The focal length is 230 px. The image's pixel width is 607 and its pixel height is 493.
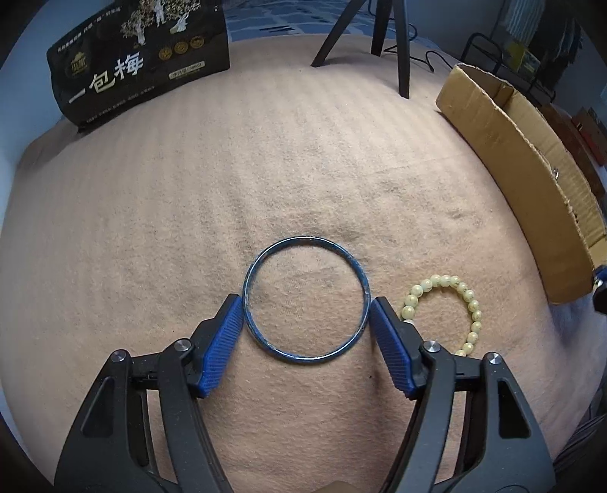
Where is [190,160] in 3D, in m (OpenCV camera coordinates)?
(-0.089, -0.062, 0.160)

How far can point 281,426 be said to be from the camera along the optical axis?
93 mm

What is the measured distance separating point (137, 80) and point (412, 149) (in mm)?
313

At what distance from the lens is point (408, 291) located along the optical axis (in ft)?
0.41

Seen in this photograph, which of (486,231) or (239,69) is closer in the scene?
(486,231)

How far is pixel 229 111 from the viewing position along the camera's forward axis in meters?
0.19

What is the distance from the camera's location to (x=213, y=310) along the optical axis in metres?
0.12

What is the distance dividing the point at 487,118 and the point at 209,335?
257mm

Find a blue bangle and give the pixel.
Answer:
(305, 298)

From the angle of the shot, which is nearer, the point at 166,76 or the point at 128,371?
the point at 128,371

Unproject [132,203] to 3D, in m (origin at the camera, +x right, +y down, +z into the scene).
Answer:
(-0.132, -0.028, 0.143)

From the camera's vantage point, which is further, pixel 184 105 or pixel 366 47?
pixel 366 47

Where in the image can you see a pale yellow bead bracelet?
(445,309)

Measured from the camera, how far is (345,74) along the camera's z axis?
0.750ft

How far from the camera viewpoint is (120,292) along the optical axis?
116 millimetres

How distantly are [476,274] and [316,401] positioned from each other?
0.13m

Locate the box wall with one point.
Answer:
(523, 166)

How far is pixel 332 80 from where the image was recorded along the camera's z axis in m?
0.22

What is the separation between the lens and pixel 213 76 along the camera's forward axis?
222mm

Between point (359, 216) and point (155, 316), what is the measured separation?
0.14 meters
